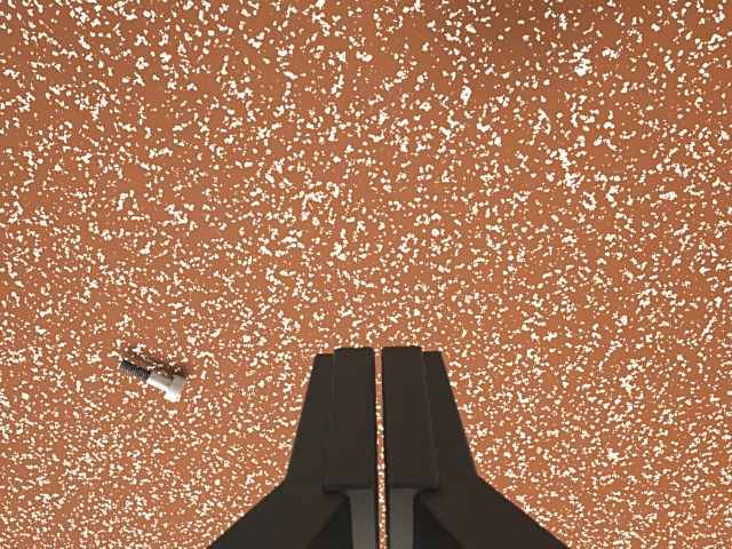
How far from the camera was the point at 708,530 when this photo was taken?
10.26 inches

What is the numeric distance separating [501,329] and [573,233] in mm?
42

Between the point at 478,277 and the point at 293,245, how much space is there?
0.063 m

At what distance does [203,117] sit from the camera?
187 mm

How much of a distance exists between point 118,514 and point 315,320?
135 millimetres

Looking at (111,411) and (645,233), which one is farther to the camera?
(111,411)

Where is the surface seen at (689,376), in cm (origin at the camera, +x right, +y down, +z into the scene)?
(11.7, 3.7, 22.5)

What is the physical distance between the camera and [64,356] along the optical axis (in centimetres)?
23.1

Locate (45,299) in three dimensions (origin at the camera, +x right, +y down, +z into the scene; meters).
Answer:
(-0.114, 0.009, 0.219)

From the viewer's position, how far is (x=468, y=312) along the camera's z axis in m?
0.216

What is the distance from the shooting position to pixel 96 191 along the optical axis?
7.86 inches

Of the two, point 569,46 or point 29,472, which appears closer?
point 569,46

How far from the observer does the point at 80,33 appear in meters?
0.177

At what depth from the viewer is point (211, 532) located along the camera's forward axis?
0.894 ft

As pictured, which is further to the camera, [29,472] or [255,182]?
[29,472]

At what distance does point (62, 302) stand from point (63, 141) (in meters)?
0.060

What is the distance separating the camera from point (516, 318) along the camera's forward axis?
216 millimetres
